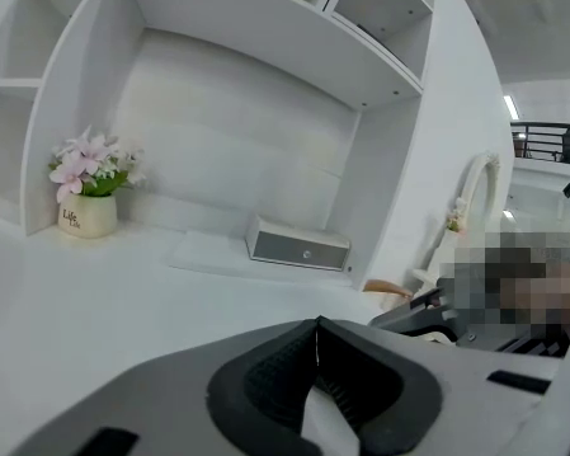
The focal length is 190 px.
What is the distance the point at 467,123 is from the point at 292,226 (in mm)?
1135

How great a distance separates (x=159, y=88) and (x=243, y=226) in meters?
0.433

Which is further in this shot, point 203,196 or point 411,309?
point 203,196

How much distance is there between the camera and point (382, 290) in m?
0.724

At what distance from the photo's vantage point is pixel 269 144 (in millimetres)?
508

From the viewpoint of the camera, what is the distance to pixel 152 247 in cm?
35.8

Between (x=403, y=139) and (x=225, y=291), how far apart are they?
0.486 meters

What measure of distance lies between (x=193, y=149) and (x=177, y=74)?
209mm

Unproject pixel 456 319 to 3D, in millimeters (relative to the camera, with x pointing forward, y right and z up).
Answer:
(110, 136, -76)

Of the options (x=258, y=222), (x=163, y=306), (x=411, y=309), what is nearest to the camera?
(x=411, y=309)

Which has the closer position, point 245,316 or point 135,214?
point 245,316

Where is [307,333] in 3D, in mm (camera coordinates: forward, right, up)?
(92, 11, -55)

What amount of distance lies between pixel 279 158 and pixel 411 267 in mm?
801

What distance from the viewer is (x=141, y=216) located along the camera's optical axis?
442 millimetres

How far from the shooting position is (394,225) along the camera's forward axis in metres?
0.702

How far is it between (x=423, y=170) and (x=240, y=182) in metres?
0.738

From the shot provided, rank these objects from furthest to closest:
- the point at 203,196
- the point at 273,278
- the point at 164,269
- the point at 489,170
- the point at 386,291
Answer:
1. the point at 489,170
2. the point at 386,291
3. the point at 203,196
4. the point at 273,278
5. the point at 164,269

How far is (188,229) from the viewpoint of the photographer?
0.483 m

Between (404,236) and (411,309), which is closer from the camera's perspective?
(411,309)

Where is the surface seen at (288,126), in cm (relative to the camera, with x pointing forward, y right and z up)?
(50.8, 0.5, 28.7)

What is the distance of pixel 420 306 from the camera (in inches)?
5.83

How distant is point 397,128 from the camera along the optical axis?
0.387m

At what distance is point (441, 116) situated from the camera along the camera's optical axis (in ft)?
2.066
